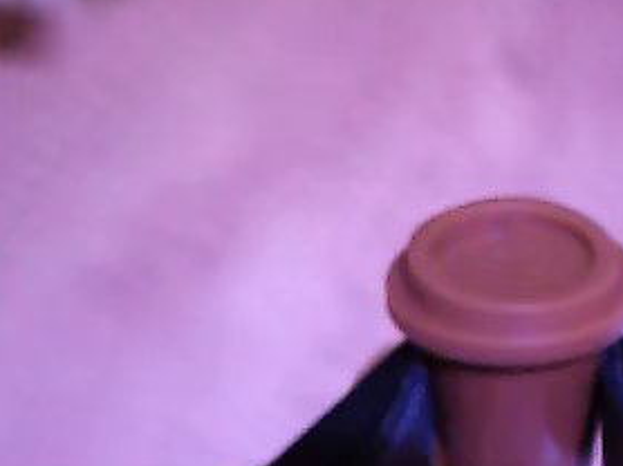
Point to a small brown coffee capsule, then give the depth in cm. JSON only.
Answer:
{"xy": [514, 281], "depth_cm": 11.6}

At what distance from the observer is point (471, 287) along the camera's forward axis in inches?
4.57

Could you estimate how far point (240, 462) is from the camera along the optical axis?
0.244 meters

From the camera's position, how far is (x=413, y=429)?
0.114 m

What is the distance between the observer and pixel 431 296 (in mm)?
116

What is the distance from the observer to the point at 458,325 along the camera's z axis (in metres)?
0.114
